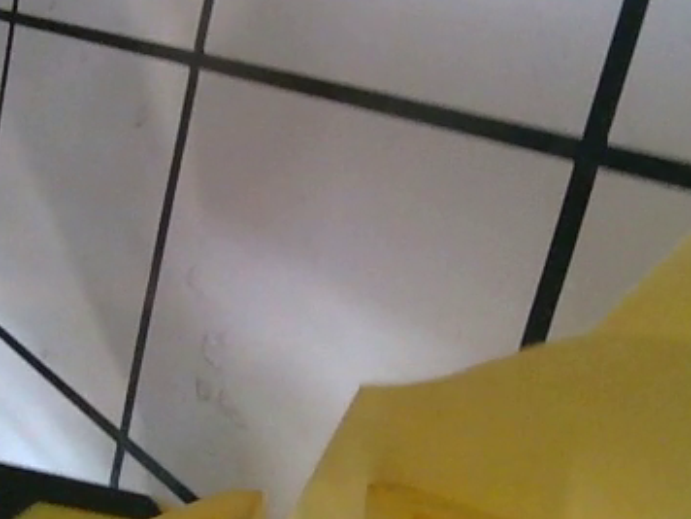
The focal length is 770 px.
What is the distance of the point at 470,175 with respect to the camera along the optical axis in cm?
13.3

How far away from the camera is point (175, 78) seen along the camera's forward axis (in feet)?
0.608

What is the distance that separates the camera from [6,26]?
24.4cm

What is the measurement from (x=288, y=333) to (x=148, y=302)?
1.96 inches

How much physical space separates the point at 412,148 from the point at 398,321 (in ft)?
0.104

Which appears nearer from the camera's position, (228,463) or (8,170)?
(228,463)

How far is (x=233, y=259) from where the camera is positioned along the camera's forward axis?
0.172m

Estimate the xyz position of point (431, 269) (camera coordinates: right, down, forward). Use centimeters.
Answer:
(1.5, 0.2, 13.8)

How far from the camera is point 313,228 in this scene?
0.156 meters

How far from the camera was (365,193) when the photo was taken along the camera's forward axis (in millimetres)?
147

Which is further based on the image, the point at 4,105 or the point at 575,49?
the point at 4,105

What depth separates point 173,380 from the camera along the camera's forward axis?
18.6 centimetres

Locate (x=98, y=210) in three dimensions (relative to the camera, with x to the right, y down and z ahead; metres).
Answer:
(-0.069, -0.013, 0.208)

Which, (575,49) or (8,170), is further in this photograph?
(8,170)

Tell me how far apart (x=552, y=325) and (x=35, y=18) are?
18.9 cm

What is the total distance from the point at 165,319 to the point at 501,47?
0.105 meters

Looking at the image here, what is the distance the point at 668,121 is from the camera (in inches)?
4.39

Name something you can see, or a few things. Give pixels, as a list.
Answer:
- paper (686, 411)
